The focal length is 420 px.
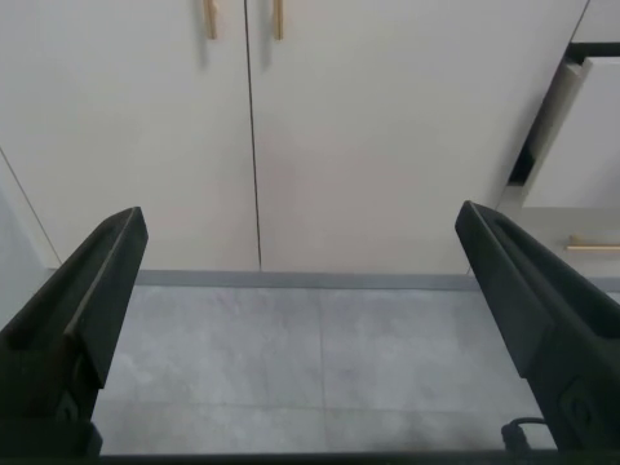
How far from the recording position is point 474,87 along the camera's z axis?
2.009 ft

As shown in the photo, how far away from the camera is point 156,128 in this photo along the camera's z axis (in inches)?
24.91

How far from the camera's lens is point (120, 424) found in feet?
2.46

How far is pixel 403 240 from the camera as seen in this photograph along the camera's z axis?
82.6cm

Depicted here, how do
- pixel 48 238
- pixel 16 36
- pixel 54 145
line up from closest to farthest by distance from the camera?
pixel 16 36 → pixel 54 145 → pixel 48 238

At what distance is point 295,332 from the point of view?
3.008ft

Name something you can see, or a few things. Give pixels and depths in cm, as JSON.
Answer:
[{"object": "grey floor", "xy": [287, 349], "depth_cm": 88.7}, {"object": "cupboard doors", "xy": [247, 129], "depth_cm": 64.3}]

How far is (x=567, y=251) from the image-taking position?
83.3 centimetres

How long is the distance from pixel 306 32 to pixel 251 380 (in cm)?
63.7

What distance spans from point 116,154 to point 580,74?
69.6cm

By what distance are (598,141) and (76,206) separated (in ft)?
2.87

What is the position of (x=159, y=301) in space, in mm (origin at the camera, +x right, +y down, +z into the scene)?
(-356, 163, 956)

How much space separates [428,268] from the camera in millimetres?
881

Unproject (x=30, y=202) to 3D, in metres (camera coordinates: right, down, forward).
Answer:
(-0.510, -0.056, 0.715)

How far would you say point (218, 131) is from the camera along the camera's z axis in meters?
0.64

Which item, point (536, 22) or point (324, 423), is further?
point (324, 423)

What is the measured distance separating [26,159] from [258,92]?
40.9 cm

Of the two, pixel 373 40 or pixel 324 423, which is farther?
pixel 324 423
